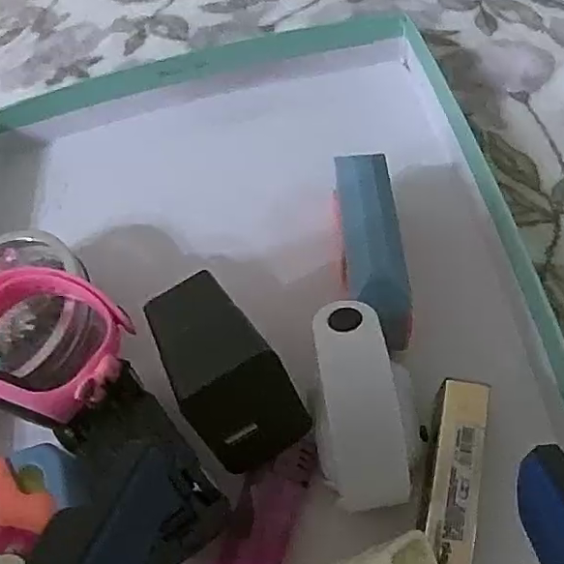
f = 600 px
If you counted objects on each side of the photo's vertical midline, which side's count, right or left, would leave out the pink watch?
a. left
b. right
b.
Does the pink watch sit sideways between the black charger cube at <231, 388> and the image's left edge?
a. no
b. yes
b.
